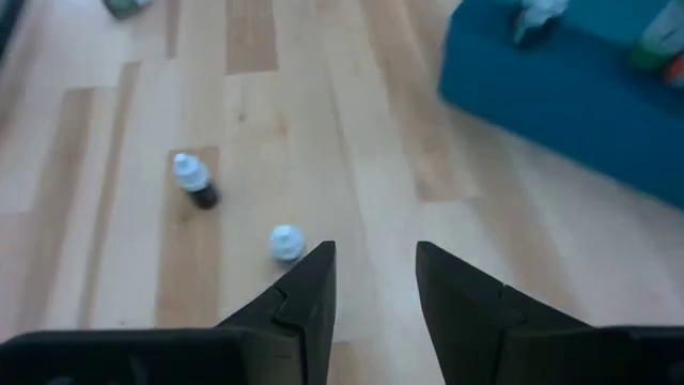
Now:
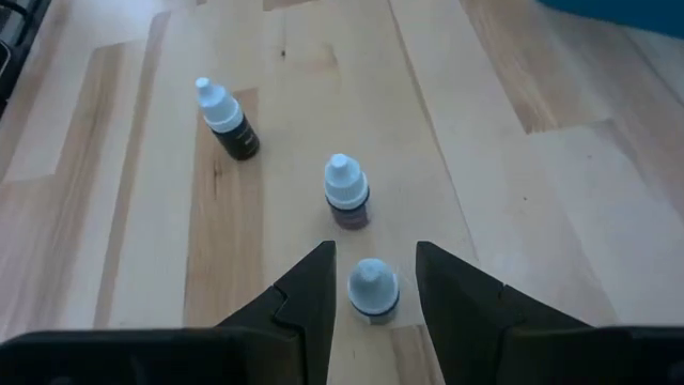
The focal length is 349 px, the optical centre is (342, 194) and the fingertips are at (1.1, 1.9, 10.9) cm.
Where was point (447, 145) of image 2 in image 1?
[365, 208]
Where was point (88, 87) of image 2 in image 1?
[60, 128]
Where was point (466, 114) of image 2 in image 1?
[380, 184]
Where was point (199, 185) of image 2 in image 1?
[167, 229]
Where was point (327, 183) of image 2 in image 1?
[273, 242]
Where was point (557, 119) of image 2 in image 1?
[441, 192]
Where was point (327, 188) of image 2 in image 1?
[272, 245]
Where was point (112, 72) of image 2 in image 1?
[84, 115]
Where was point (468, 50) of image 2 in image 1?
[387, 129]
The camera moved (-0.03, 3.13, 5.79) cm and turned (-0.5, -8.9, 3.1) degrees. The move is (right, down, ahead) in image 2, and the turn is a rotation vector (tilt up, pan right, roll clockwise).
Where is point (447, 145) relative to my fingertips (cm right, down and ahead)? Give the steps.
Same point in image 1: (365, 208)
Lens distortion: small
With the camera's turn undone = (365, 208) rotated by (0.5, 8.9, -3.1) degrees = (421, 202)
Disparity in y = 202 - 145 = 57 px
Pixels from centre = 202 - 194 = 8 px
Depth = (focal length × move down - pixels from centre × move ahead) / disparity = (349 × 3.13 - 8 × 5.79) / 57 = (1092.37 - 46.32) / 57 = 1046.05 / 57 = 18.4 cm
Right of the camera = (x - centre x) × depth / focal length = (447 - 342) × 18.4 / 349 = 5.5 cm
Down from the camera = (y - centre y) × depth / focal length = (145 - 194) × 18.4 / 349 = -2.6 cm
From the fingertips = (right, down, depth) - fingertips = (5.5, -2.6, 18.4) - (1.1, 1.9, 10.9) = (4.4, -4.5, 7.5) cm
Would closing now pinch that exact spot? no
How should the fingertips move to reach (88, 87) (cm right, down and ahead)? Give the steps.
Same point in image 1: (60, 128)
Lens distortion: small
With the camera's turn undone = (60, 128) rotated by (0.5, 8.9, -3.1) degrees = (137, 144)
Disparity in y = 144 - 87 = 57 px
Pixels from centre = 144 - 194 = -50 px
Depth = (focal length × move down - pixels from centre × move ahead) / disparity = (349 × 3.13 - (-50) × 5.79) / 57 = (1092.37 - (-289.5)) / 57 = 1381.87 / 57 = 24.2 cm
Right of the camera ≈ -17.9 cm
Down from the camera ≈ -7.6 cm
From the fingertips = (right, down, depth) - fingertips = (-17.9, -7.6, 24.2) - (1.1, 1.9, 10.9) = (-19.0, -9.5, 13.3) cm
Would closing now pinch that exact spot? no
